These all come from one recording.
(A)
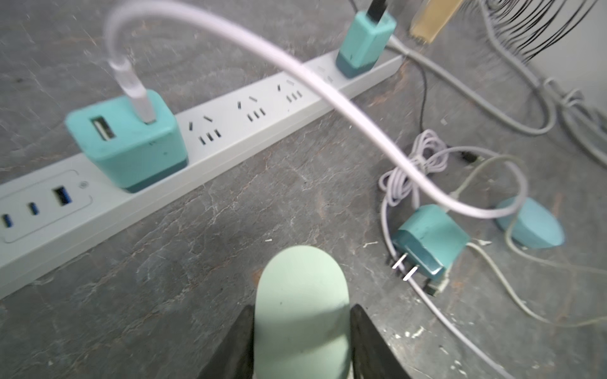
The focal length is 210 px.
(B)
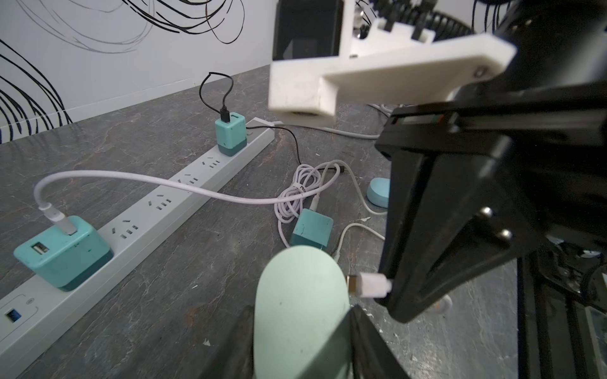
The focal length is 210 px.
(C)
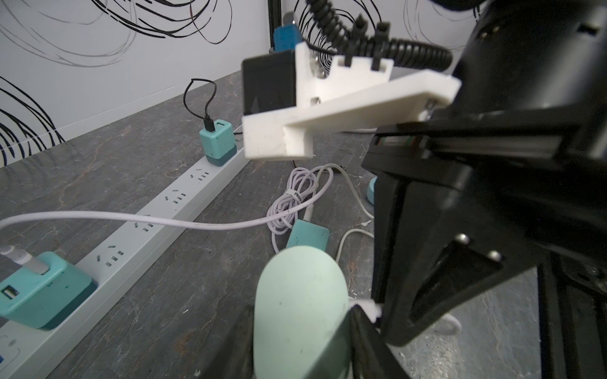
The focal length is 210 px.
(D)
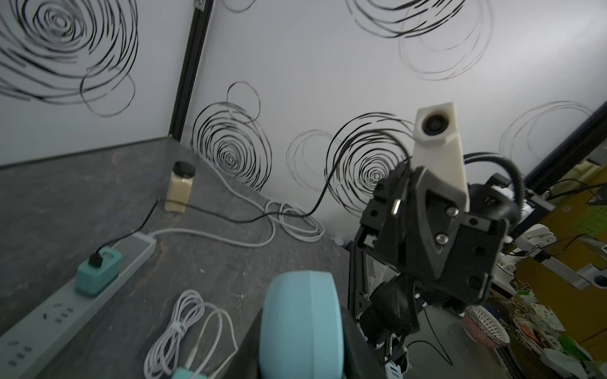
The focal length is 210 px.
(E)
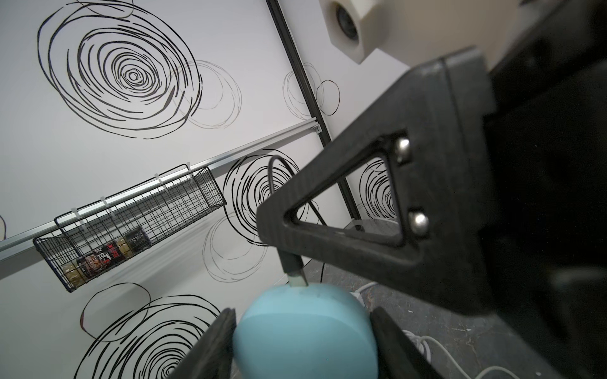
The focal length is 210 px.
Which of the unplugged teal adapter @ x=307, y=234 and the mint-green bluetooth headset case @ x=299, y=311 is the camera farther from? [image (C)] The unplugged teal adapter.
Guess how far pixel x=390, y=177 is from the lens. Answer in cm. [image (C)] 12.5 cm.
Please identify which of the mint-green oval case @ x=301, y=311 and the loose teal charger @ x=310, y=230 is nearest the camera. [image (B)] The mint-green oval case.
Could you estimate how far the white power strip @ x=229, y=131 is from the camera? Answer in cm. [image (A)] 16.5 cm.
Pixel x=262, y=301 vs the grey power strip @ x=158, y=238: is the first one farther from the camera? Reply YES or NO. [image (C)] NO.
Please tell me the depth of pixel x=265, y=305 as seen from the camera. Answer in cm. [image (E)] 8.0 cm.
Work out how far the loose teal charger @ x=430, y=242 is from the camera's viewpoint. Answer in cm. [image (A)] 17.0 cm.
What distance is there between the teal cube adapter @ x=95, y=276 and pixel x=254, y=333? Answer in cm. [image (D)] 30.0 cm.
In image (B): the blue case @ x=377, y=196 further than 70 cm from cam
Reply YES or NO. NO.
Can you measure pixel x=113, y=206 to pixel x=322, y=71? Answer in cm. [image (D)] 58.0 cm.
